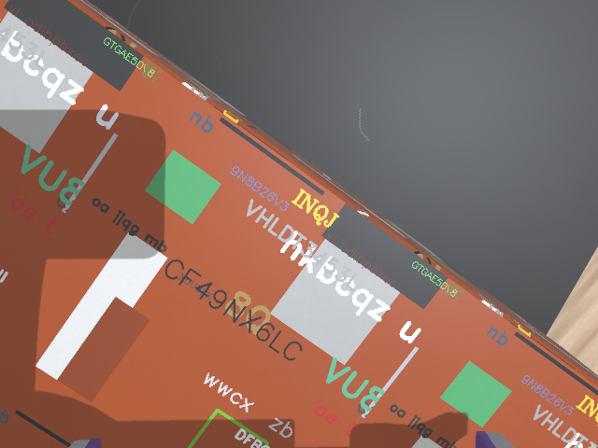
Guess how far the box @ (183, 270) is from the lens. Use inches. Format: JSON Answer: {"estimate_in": 4.9}
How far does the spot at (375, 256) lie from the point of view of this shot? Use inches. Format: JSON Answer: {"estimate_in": 4.9}
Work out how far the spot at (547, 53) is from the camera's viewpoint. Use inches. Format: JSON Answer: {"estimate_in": 7.6}
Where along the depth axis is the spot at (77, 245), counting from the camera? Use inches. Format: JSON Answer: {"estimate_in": 4.8}
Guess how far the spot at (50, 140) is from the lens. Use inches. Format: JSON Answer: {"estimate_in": 4.7}
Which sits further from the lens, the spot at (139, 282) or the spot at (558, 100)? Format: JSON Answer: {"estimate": "spot at (558, 100)"}
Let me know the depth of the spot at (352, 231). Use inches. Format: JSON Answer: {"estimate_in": 4.8}
